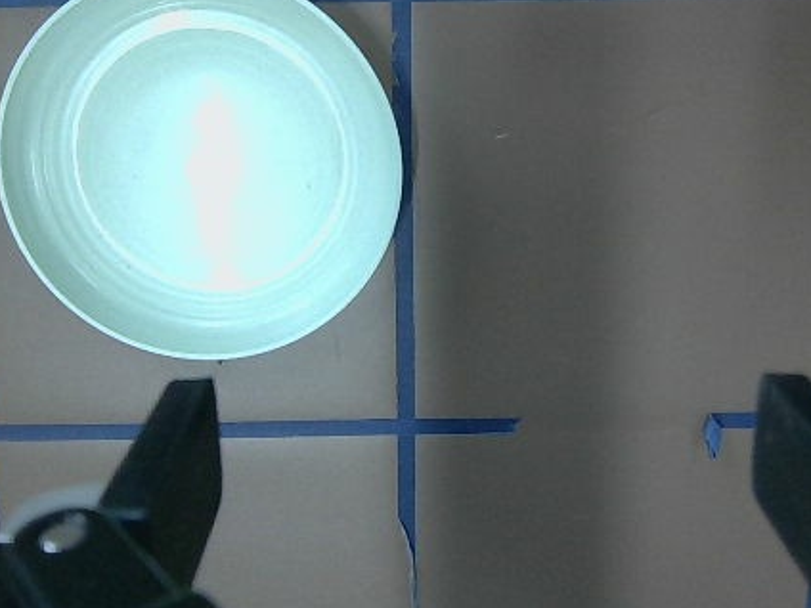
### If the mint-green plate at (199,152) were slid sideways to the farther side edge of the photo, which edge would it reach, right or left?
Right

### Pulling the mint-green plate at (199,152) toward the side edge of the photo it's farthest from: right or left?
Right

